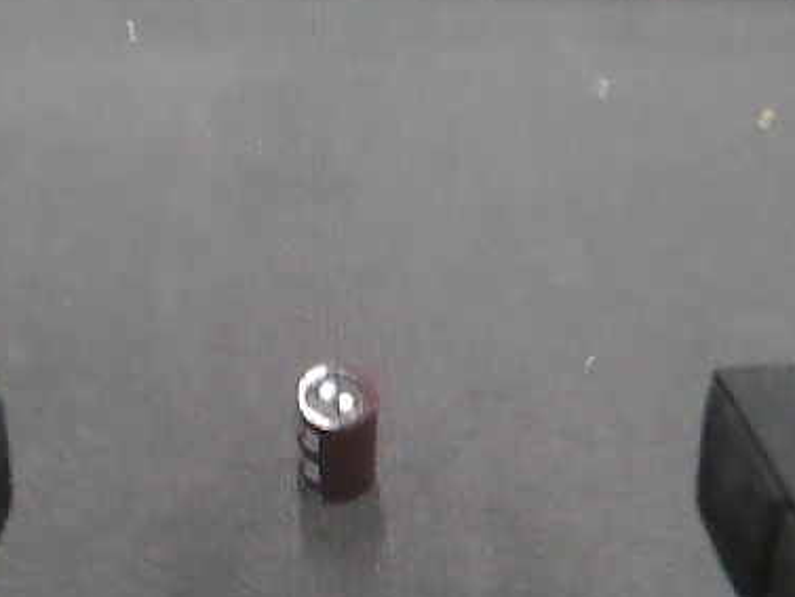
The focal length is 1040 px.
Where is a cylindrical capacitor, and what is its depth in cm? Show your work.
Location: (334, 435)
Endpoints: (337, 368), (337, 503)
Size in the image = 503 - 368 = 135 px
True size ≈ 5.2 cm
Depth = focal length × true size / size in the image = 1040 × 5.2 / 135 = 40.1 cm
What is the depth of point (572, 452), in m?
0.433
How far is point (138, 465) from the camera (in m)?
0.419
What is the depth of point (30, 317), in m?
0.490
